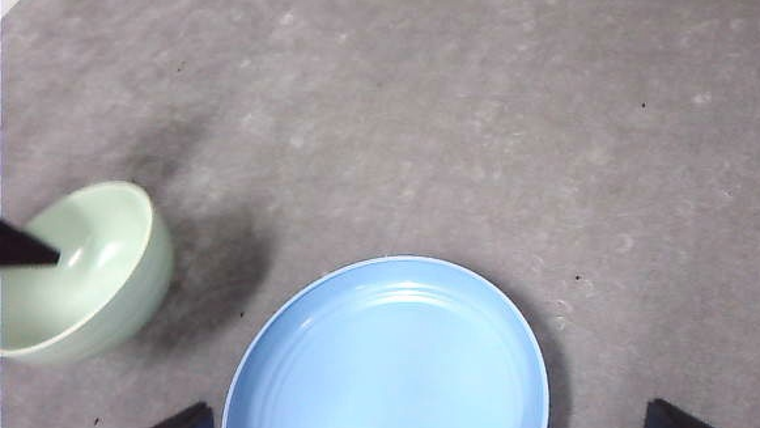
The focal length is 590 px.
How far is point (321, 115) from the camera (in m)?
0.532
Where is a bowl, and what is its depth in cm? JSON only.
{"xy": [86, 274], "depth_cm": 43.0}
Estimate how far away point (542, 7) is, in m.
0.543
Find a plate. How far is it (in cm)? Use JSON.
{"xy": [386, 419], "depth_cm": 37.1}
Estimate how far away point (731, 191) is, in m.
0.401
